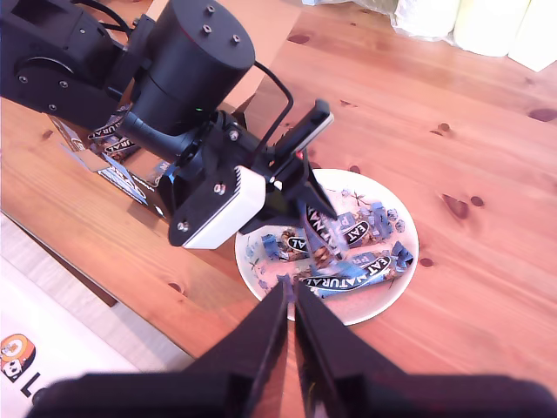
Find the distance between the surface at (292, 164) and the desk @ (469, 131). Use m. Around 0.346 metres.
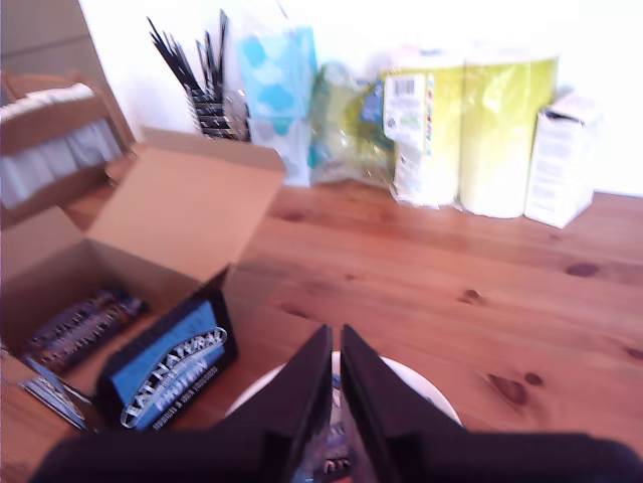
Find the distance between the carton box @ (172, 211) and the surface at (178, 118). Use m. Around 0.596 metres.
